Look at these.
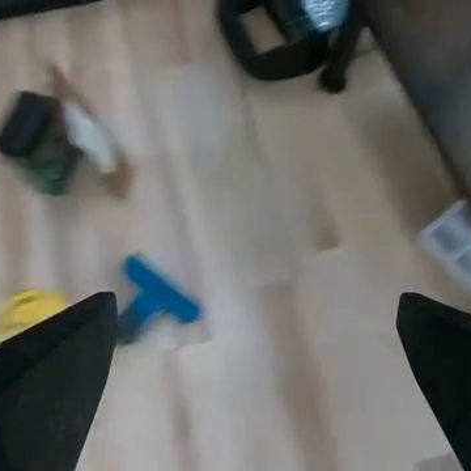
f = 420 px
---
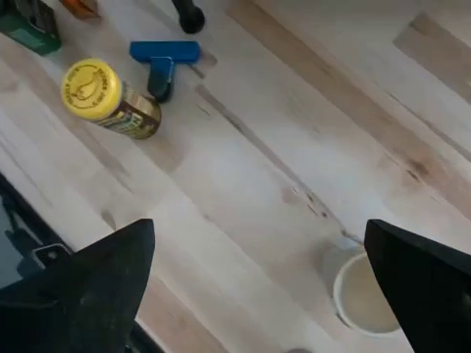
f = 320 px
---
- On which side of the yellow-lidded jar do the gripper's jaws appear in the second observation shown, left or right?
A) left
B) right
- B) right
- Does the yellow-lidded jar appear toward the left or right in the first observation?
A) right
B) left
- B) left
